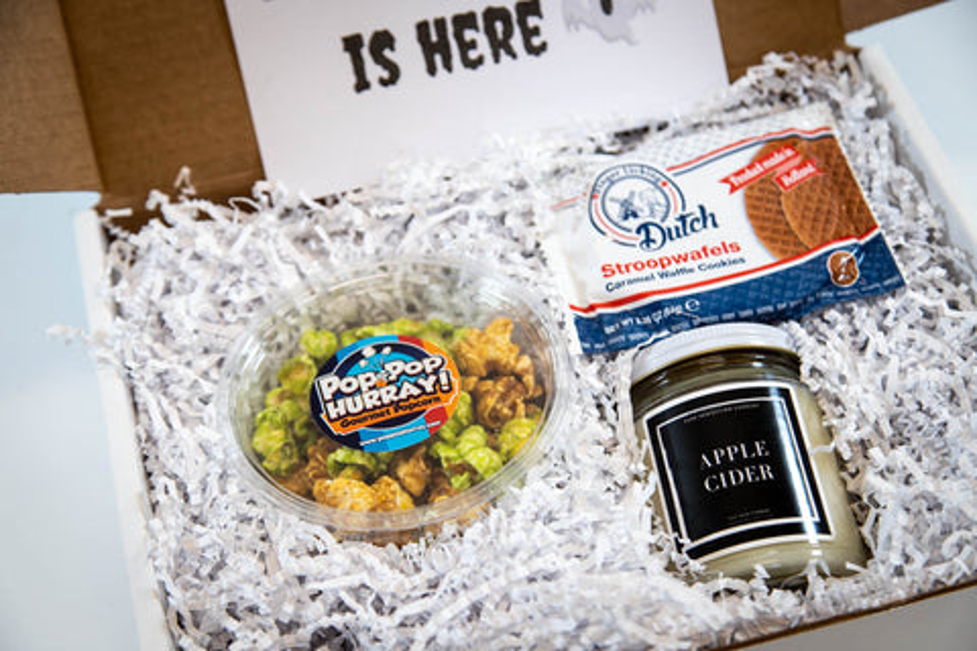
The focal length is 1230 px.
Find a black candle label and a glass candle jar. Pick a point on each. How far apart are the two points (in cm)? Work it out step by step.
Black candle label: pixel (735, 468), depth ≈ 40.3 cm
Glass candle jar: pixel (741, 454), depth ≈ 40.3 cm
Difference in the image plane ≈ 0.5 cm
Depth difference = 40.3 − 40.3 = 0.0 cm
Total distance = √(difference in the image plane² + depth difference²) = √(0.5² + 0.0²) = 0.5 cm
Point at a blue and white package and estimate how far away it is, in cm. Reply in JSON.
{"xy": [719, 232], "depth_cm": 46.1}
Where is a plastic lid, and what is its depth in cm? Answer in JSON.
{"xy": [707, 344], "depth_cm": 41.7}
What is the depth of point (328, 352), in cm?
44.8
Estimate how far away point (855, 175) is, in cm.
47.7
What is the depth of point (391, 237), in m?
0.49
